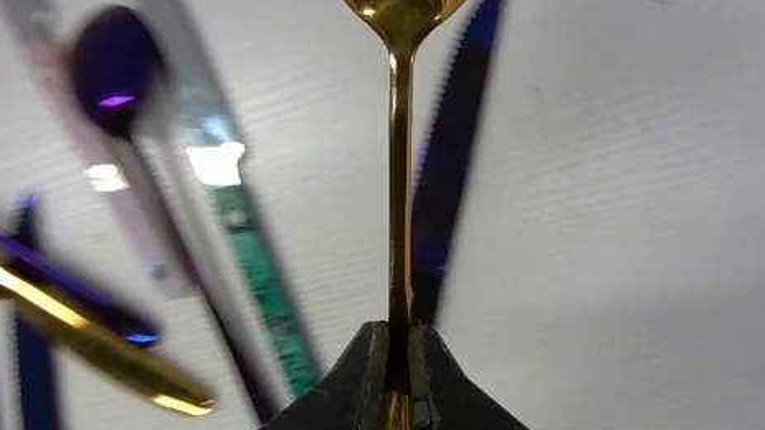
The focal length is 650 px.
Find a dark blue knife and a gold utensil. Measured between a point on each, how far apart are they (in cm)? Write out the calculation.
Dark blue knife: at (453, 134), depth ≈ 24.5 cm
Gold utensil: at (42, 308), depth ≈ 26.3 cm
Offset across the image ≈ 17.8 cm
Depth offset = 26.3 − 24.5 = 1.8 cm
Total distance = √(offset across the image² + depth offset²) = √(17.8² + 1.8²) = 17.9 cm
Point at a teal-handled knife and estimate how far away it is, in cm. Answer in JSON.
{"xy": [247, 252], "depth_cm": 25.2}
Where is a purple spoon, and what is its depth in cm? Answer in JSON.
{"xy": [114, 70], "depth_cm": 24.8}
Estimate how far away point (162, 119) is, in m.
0.258
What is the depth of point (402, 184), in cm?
15.0
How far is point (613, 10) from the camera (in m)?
0.235
